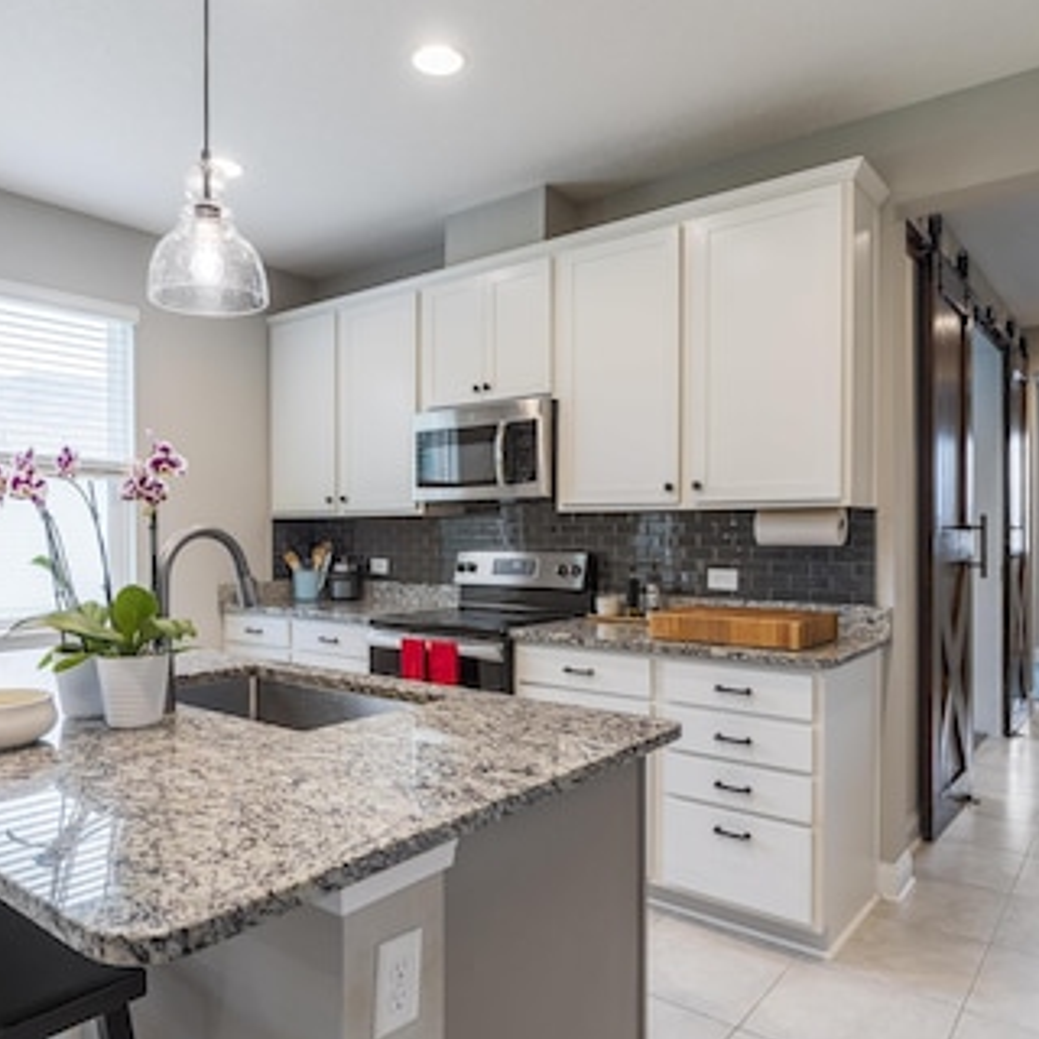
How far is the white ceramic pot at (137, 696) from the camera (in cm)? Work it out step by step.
Edges: (98, 689), (171, 689)
Actual size ≈ 13.6 cm
Size in pixels = 171 − 98 = 73 px
Focal length ≈ 860 px
Distance = focal length × actual size / size in pixels = 860 × 13.6 / 73 = 160.2 cm
